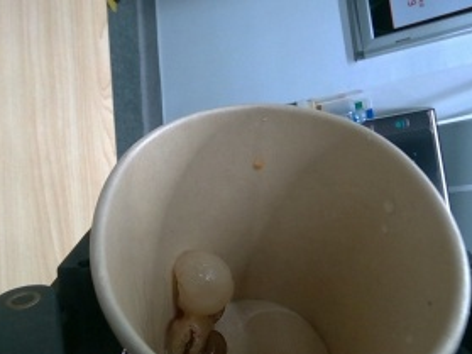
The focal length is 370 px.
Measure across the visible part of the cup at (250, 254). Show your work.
True span ≈ 7.0 cm
Opposite edges: (92, 254), (466, 254)
Span in the image = 466 - 92 = 374 px
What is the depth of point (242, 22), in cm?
153.1
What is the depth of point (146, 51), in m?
1.694
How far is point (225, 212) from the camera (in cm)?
11.9
